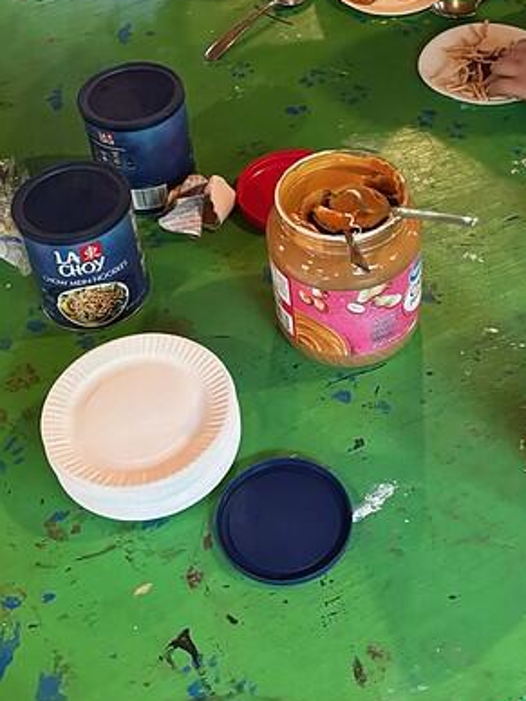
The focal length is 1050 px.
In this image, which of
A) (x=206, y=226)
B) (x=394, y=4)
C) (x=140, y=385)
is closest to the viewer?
(x=140, y=385)

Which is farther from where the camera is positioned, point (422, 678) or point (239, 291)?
point (239, 291)

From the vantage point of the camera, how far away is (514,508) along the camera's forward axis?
0.87 meters

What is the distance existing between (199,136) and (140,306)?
0.27m

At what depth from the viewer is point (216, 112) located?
1236 millimetres

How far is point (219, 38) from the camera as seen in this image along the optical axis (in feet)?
4.37

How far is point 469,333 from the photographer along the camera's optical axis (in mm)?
986

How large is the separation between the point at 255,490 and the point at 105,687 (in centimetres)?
19

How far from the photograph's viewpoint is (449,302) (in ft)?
3.32

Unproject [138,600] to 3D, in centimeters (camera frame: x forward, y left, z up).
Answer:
(85, 10, -19)

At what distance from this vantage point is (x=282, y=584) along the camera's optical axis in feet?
2.76

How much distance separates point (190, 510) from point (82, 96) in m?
0.44

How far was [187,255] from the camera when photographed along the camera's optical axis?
1.09m

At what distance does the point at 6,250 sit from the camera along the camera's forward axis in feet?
3.52

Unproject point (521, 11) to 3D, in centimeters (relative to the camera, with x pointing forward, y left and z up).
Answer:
(131, -34, 44)

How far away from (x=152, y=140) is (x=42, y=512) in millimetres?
382

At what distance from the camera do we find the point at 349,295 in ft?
2.90

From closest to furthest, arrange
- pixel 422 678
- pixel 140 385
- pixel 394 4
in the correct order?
pixel 422 678 → pixel 140 385 → pixel 394 4

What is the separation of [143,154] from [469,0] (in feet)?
1.79

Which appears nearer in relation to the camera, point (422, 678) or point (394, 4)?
point (422, 678)

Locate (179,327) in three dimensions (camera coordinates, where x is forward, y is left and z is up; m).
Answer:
(1.02, 0.08, 0.02)

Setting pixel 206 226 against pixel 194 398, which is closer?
pixel 194 398

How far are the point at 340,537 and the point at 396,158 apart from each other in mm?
470
